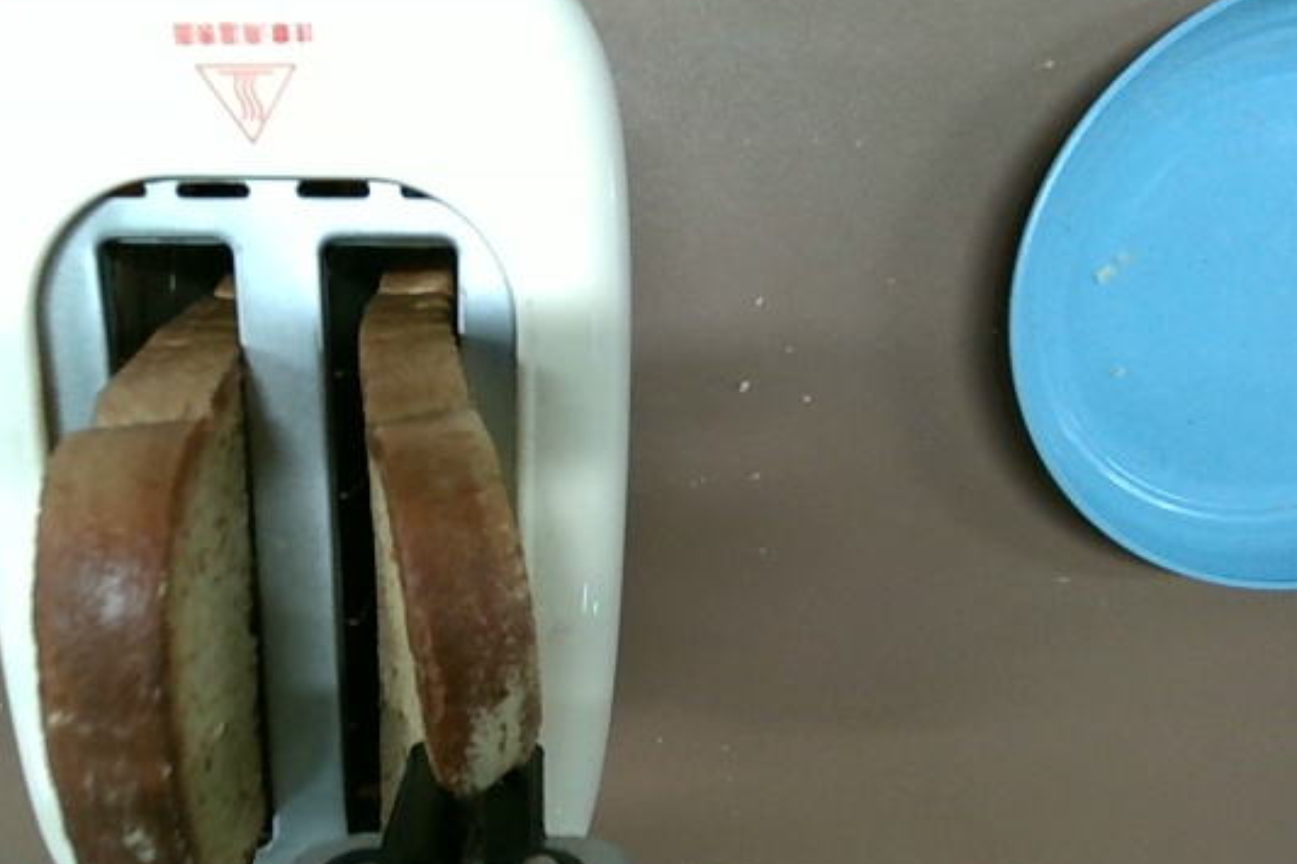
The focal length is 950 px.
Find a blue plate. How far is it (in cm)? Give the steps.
Location: (1181, 312)
Opposite edges: (1155, 45), (1155, 563)
Span in pixels = 563 - 45 = 518 px
True span ≈ 16.7 cm
Depth = focal length · true span / span in pixels = 950 · 16.7 / 518 = 30.6 cm
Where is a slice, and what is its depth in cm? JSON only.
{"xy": [453, 578], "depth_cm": 13.1}
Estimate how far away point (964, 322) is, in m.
0.324
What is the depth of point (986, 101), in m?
0.306
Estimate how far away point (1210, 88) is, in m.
0.291
